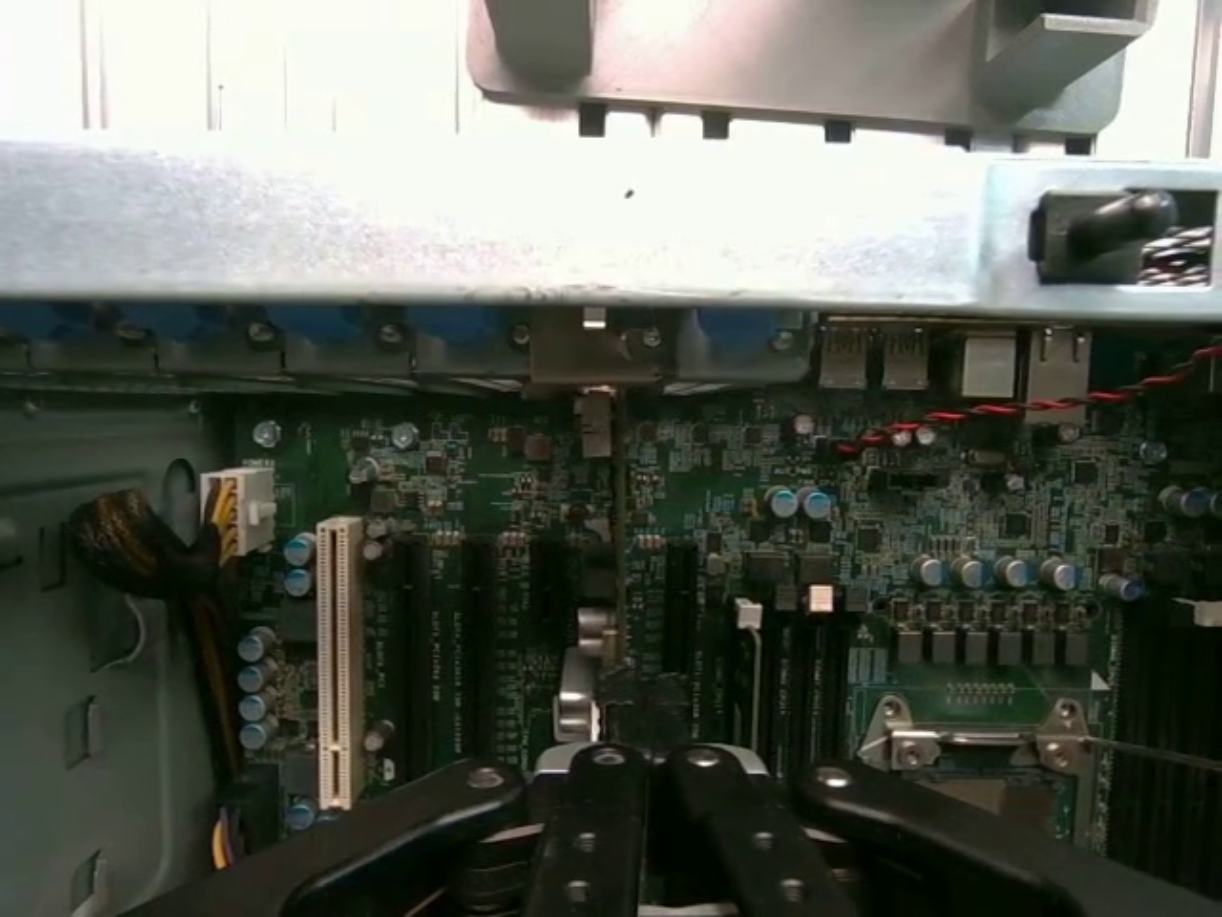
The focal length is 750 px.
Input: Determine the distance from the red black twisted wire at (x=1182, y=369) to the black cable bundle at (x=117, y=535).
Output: Around 27.8 cm
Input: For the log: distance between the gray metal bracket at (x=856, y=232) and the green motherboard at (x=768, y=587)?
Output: Around 16.3 cm
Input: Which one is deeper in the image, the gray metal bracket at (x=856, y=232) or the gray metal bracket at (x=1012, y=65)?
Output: The gray metal bracket at (x=1012, y=65)
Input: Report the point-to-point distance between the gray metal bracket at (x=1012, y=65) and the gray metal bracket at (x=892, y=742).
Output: Around 20.9 cm
